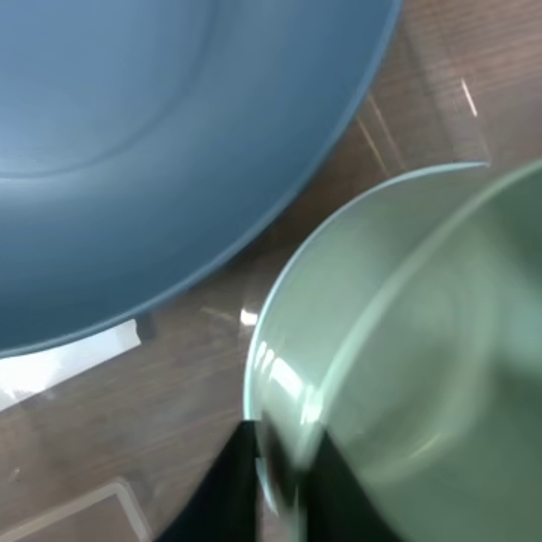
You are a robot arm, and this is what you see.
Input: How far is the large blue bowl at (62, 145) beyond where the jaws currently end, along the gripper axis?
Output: About 7.7 cm, forward only.
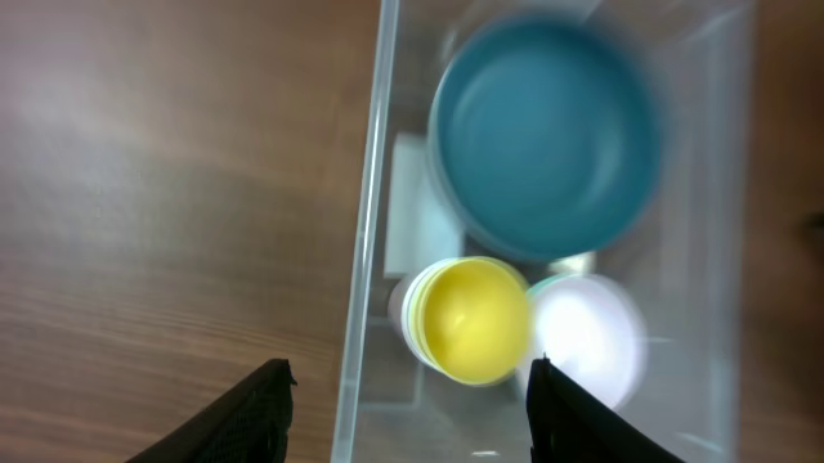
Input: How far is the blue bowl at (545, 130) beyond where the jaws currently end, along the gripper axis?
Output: About 30.2 cm, forward only.
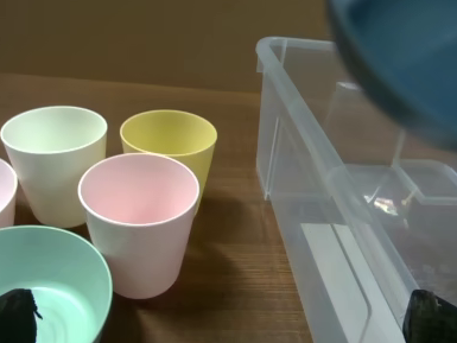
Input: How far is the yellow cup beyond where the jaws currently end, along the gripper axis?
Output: About 25.1 cm, forward only.
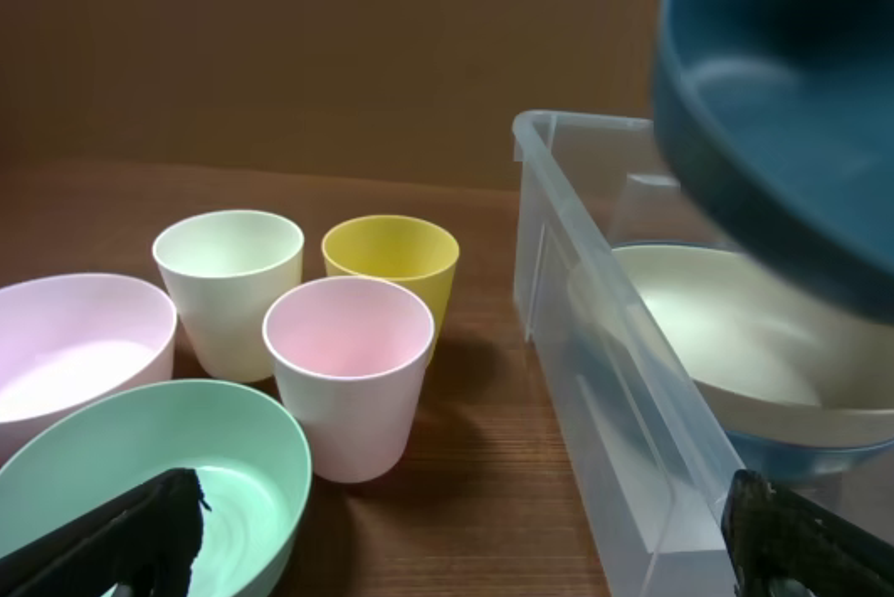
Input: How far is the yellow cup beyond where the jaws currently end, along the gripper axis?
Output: About 25.2 cm, forward only.
